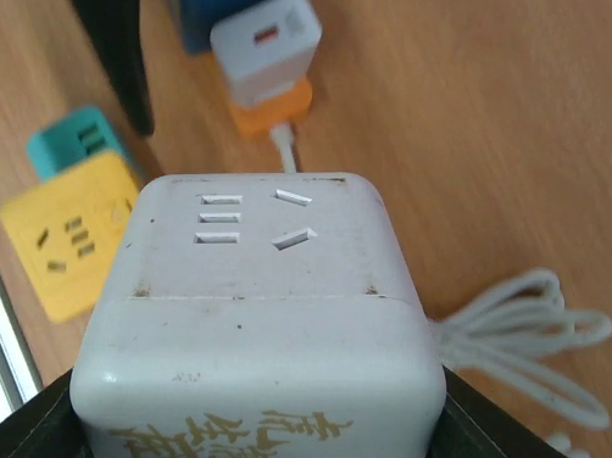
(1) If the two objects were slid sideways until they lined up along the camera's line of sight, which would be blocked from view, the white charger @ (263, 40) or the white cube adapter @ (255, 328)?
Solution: the white charger
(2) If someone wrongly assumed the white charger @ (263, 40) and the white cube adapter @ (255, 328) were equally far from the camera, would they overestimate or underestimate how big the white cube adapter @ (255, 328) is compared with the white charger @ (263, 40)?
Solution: overestimate
